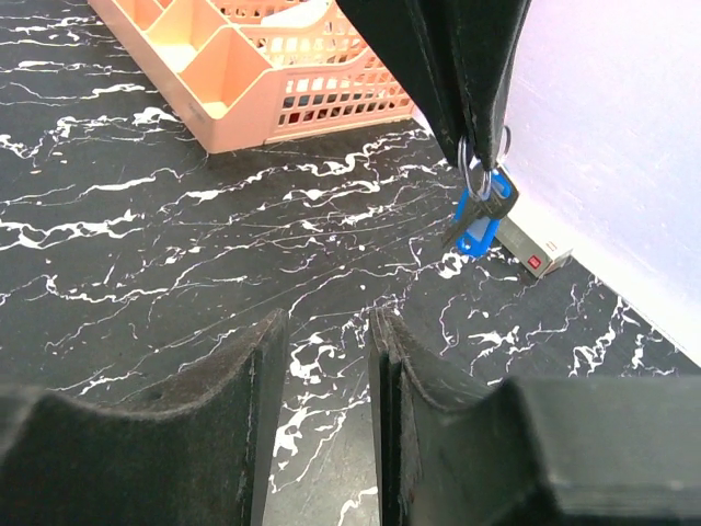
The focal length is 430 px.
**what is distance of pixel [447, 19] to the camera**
Looks like 12cm.

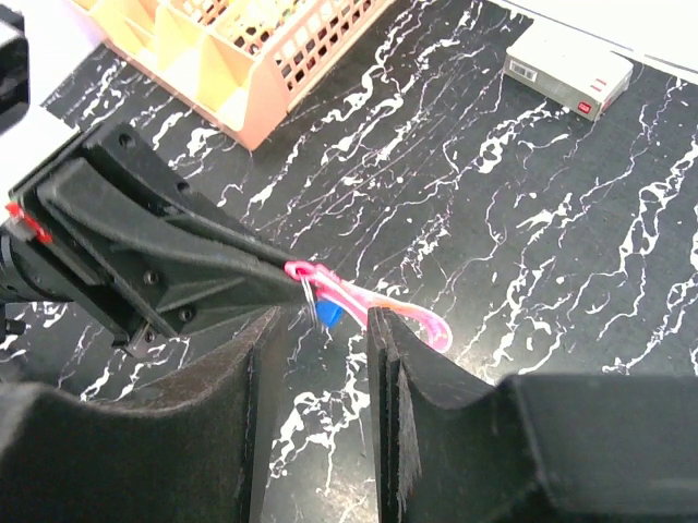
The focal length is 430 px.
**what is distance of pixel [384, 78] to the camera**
Looks like 51cm.

